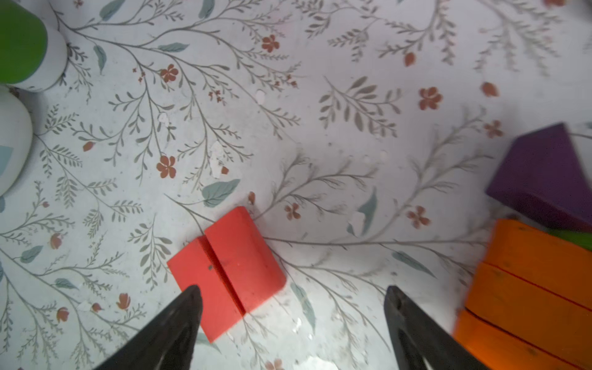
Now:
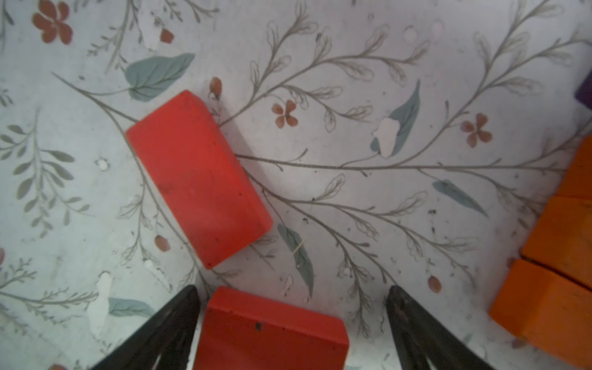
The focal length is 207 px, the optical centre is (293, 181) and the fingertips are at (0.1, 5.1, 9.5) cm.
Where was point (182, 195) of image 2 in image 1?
[233, 267]
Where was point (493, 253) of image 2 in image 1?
[443, 304]
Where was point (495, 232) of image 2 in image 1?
[442, 288]
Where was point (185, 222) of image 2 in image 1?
[234, 282]
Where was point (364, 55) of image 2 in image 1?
[338, 174]
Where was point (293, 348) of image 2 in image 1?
out of view
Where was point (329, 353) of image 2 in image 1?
out of view
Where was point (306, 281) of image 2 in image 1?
[310, 322]
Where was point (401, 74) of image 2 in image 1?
[363, 184]
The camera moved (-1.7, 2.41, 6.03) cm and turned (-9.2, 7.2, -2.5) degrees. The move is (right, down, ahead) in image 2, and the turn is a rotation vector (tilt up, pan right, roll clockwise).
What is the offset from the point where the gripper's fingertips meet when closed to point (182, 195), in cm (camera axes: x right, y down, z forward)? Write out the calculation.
In image 1: (233, 267)
Lens distortion: small, but non-square pixels can throw off triangulation
Depth: about 8.1 cm
Right of the camera = (x - centre x) * depth / focal length = (182 - 293) * 8.1 / 207 = -4.3 cm
Down from the camera = (y - centre y) * depth / focal length = (195 - 181) * 8.1 / 207 = 0.5 cm
From the fingertips = (right, down, depth) - fingertips = (-4.3, 0.5, 8.1) - (0.1, 5.1, 9.5) = (-4.4, -4.6, -1.4) cm
Between the fingers? no
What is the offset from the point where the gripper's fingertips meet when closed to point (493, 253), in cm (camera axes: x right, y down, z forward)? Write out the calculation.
In image 1: (443, 304)
Lens distortion: small
With the camera's turn undone = (443, 304) rotated by (9.2, -7.2, 2.5) degrees = (393, 261)
Parallax in x = 393 - 493 = -100 px
Pixels from centre = 393 - 293 = 100 px
Depth = (focal length * move right - pixels from centre * move ahead) / parallax = (207 * (-1.7) - 100 * 6.03) / (-100) = (-351.9 - 603) / (-100) = -954.9 / (-100) = 9.5 cm
Right of the camera: about 9.2 cm
Down from the camera: about 3.1 cm
From the fingertips = (right, down, depth) - fingertips = (9.2, 3.1, 9.5) - (0.1, 5.1, 9.5) = (9.1, -2.0, 0.0) cm
Between the fingers? no
